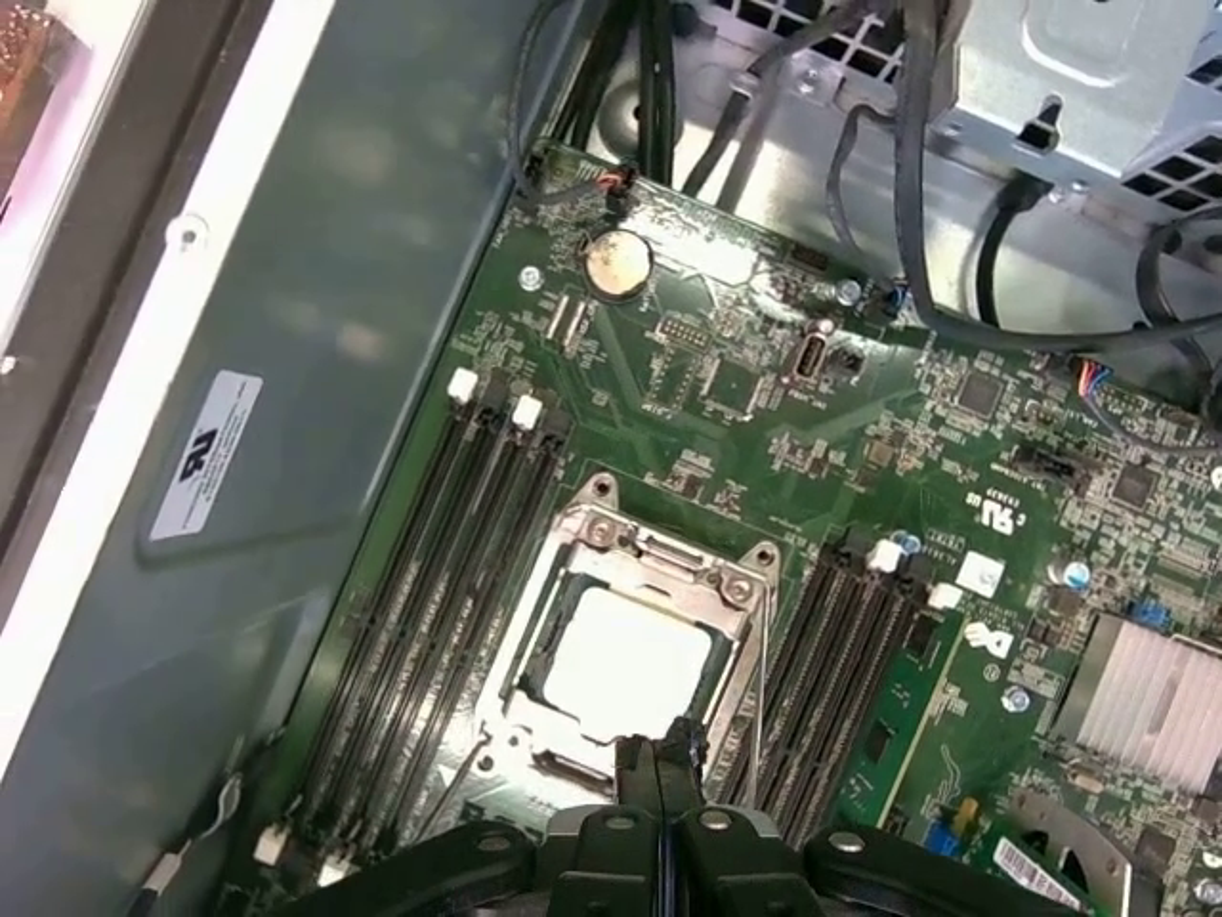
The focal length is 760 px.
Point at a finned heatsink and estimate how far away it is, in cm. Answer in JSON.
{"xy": [1146, 698], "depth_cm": 23.2}
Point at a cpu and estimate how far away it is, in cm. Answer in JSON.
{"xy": [621, 652], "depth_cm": 23.3}
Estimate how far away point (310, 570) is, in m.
0.209
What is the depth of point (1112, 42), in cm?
16.1
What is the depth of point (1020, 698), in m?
0.241
